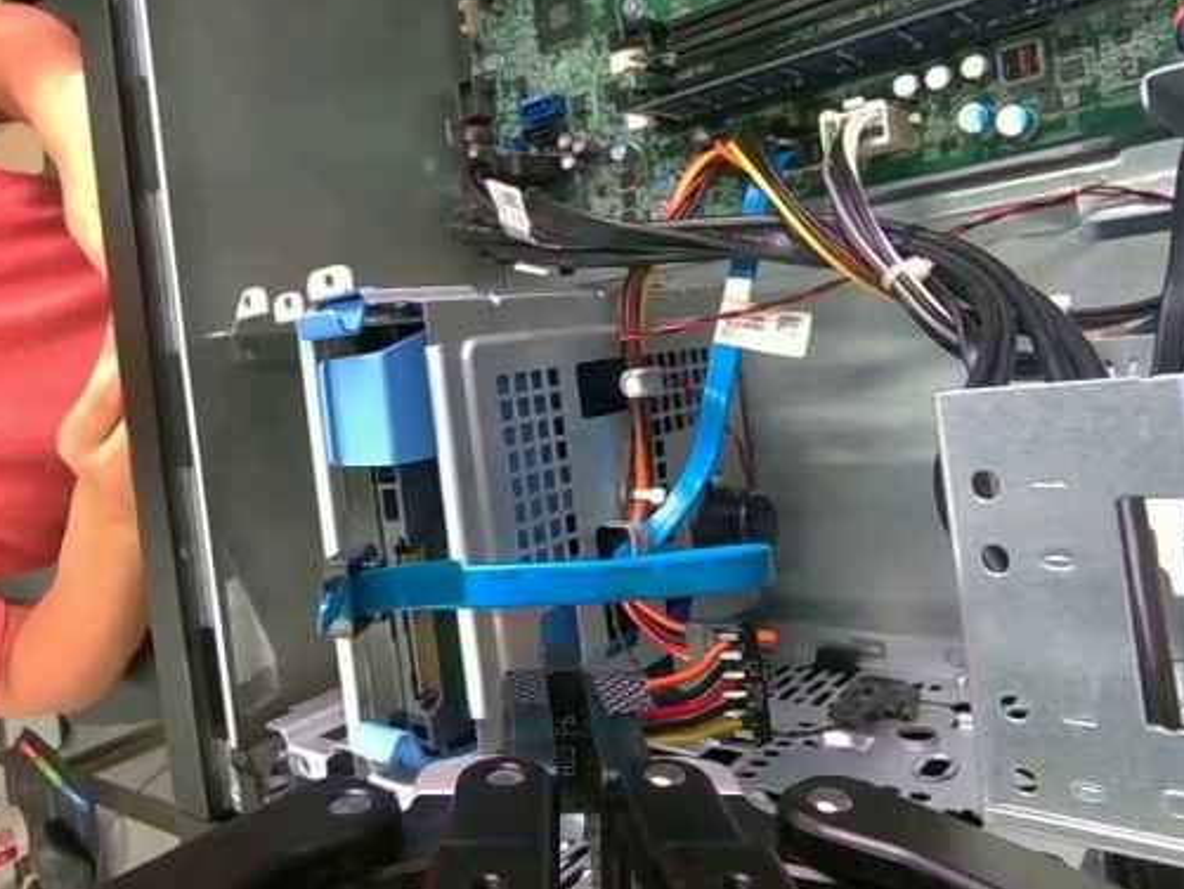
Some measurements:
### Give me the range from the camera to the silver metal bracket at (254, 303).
Seen from the camera, the silver metal bracket at (254, 303) lies at a depth of 0.246 m.

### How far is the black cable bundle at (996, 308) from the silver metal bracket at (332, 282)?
Measured point to point, the black cable bundle at (996, 308) and the silver metal bracket at (332, 282) are 0.149 m apart.

